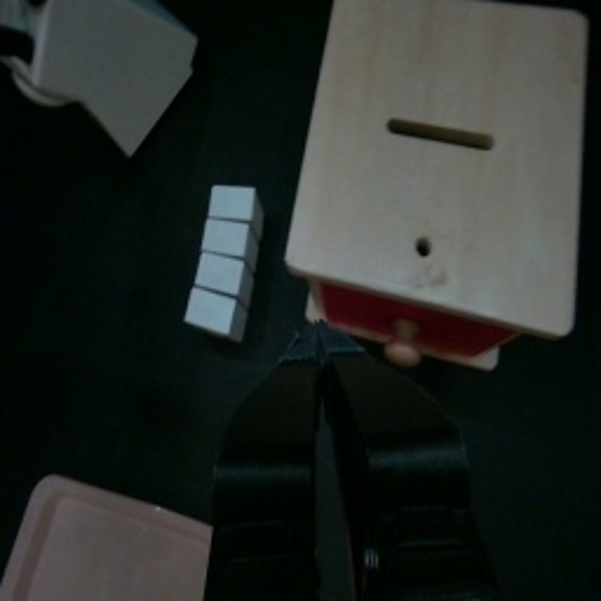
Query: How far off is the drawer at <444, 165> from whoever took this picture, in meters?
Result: 0.206
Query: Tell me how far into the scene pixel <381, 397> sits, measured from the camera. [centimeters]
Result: 9.1
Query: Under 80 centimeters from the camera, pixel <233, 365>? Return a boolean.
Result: True
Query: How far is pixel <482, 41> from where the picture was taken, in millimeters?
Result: 217
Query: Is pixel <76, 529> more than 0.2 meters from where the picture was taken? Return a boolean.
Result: True
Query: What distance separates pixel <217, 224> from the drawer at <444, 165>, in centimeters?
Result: 18.0
